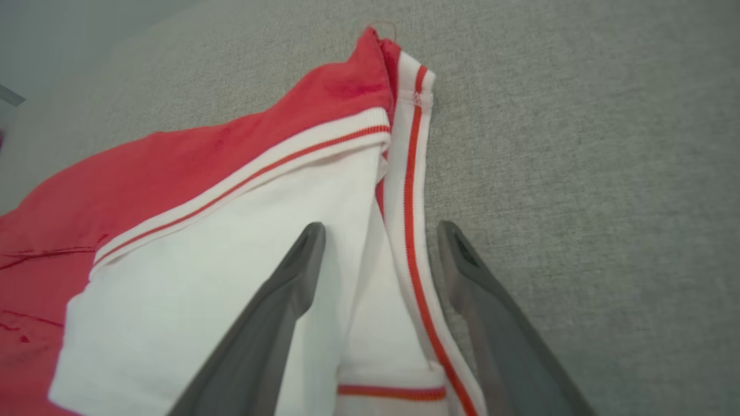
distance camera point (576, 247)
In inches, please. 3.6 in
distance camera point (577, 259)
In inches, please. 3.5 in
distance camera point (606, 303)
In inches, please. 3.3 in
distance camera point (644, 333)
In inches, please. 3.1 in
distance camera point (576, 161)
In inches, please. 3.9 in
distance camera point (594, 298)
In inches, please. 3.4 in
